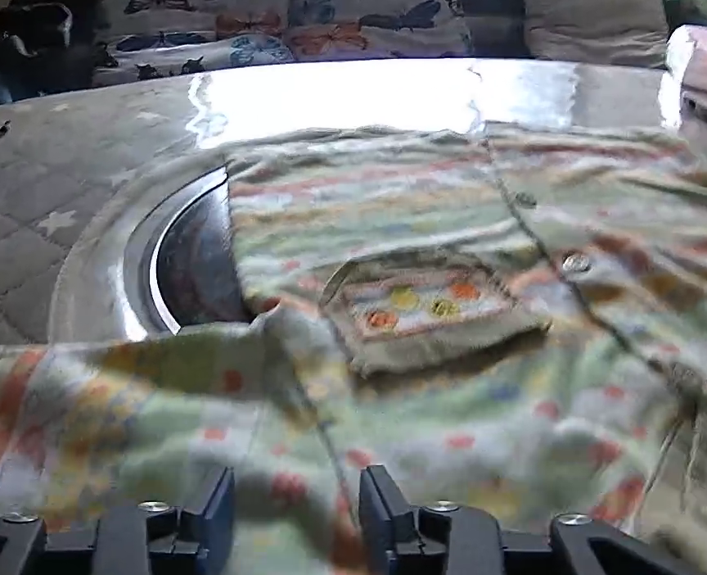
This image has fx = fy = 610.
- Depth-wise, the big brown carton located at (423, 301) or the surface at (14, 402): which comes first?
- This photo doesn't show any big brown carton.
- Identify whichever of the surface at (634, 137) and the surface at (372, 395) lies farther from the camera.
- the surface at (634, 137)
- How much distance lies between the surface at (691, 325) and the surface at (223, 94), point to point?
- 41.8 centimeters
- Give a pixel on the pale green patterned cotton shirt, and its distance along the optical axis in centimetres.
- (457, 332), 24.5 centimeters
